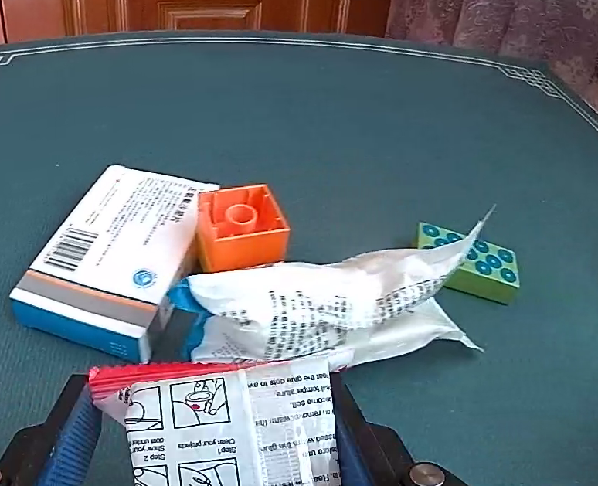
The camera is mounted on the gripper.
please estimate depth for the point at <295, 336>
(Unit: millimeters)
155 mm.
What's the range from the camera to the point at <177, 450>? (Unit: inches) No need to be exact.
It's roughly 4 in from the lens.
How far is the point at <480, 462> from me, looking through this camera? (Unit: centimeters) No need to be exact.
The point at <480, 462> sits about 17 cm away.
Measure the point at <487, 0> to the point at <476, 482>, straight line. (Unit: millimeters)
Looks like 547 mm.
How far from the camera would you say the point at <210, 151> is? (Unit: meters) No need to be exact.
Approximately 0.30 m.
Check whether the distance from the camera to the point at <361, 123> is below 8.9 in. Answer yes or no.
No
